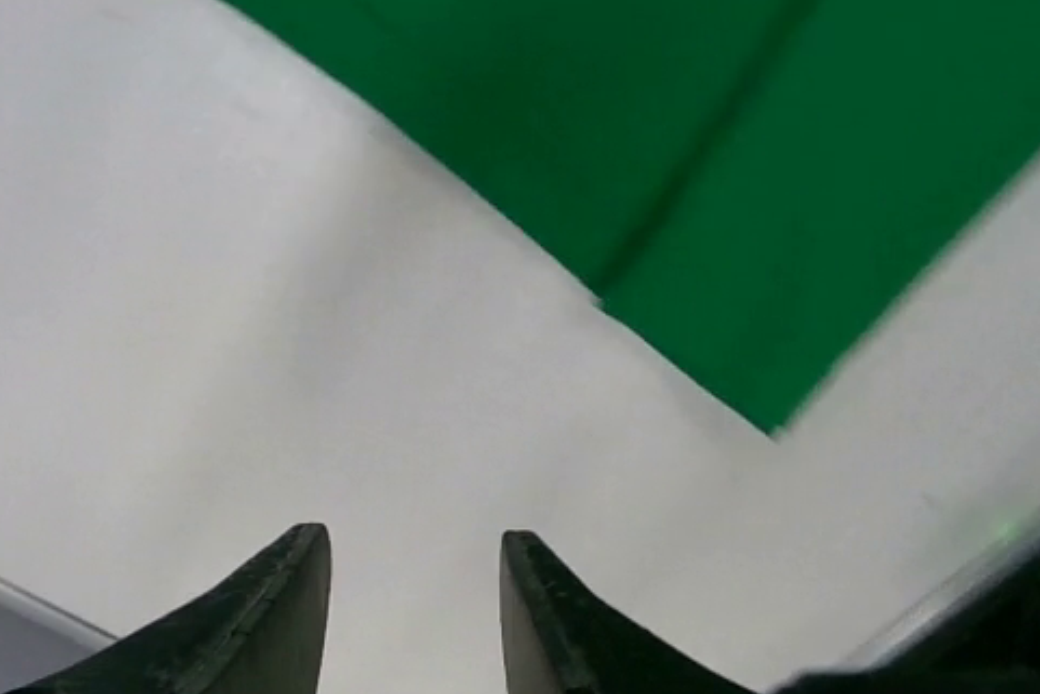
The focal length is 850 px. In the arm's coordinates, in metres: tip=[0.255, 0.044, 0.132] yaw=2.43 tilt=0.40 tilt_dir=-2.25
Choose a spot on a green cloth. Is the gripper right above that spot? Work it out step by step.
Green cloth: pixel (671, 113)
Where the gripper would land: (435, 313)
Gap right in the picture ≈ 0.064 m
Gap up in the picture ≈ 0.059 m
Picture right, in the arm's axes = (cos(yaw), sin(yaw)) = (cos(2.43), sin(2.43)) = (-0.757, 0.653)
Picture up, in the arm's axes = (-sin(yaw), cos(yaw)) = (-0.653, -0.757)
Move = gap right × picture right + gap up × picture up = 0.064 × (-0.757, 0.653) + 0.059 × (-0.653, -0.757) = (-0.087, -0.003) m
Goal = tip + move = (0.255, 0.044) + (-0.087, -0.003) = (0.168, 0.041) m
Length of the move = √((-0.087)² + (-0.003)²) = 0.087 m
Lined up (within 0.02 m)? 0.087 ≥ 0.02, so no
